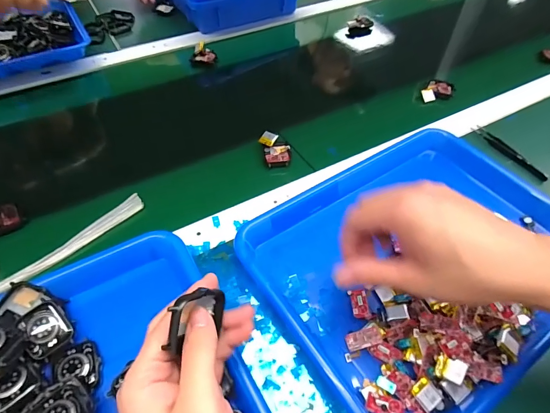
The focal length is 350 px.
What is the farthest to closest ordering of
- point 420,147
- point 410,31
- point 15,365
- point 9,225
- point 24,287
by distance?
point 410,31, point 420,147, point 9,225, point 24,287, point 15,365

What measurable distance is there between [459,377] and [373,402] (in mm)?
69

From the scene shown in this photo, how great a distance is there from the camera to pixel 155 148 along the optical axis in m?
1.107

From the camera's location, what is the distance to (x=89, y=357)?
0.292 metres

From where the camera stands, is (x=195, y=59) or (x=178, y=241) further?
(x=195, y=59)

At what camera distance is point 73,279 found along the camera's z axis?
0.330 m

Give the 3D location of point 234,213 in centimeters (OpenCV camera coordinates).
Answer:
(-4.8, 0.8, 40.8)

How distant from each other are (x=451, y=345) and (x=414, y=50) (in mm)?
1808

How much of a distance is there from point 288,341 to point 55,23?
2.222 ft

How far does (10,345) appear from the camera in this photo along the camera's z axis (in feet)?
0.885

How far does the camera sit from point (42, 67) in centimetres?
56.2

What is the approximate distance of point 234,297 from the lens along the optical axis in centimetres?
34.1

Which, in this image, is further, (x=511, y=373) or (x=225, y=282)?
(x=225, y=282)

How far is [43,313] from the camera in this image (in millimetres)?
297

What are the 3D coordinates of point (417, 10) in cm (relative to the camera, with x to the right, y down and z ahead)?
(66.0, -91.2, 162.6)

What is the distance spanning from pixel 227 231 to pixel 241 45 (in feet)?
1.624

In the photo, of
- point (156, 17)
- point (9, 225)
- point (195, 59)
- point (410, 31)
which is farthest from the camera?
point (410, 31)

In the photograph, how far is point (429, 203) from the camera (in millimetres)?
225

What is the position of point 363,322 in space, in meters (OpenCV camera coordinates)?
(0.082, 0.108, 0.323)

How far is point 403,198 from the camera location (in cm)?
22.9

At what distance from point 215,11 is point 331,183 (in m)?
0.454

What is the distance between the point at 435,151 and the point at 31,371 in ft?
1.642

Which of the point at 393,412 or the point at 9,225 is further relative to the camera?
the point at 9,225
